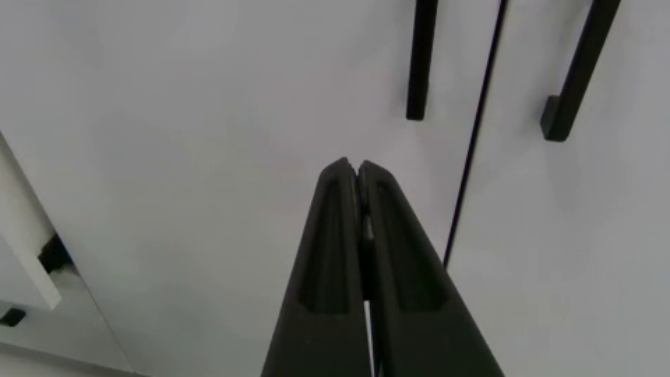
how far away is the surface at <595, 0> from the camera in this shot
Tell me briefly. Answer: Looks like 0.201 metres.
Judge whether the surface at <599, 314> lies more than 0.6 metres away from the camera. Answer: No.
which is deeper the surface at <663, 231> or the surface at <462, 271>
Tell me briefly. Answer: The surface at <462, 271> is the more distant one.
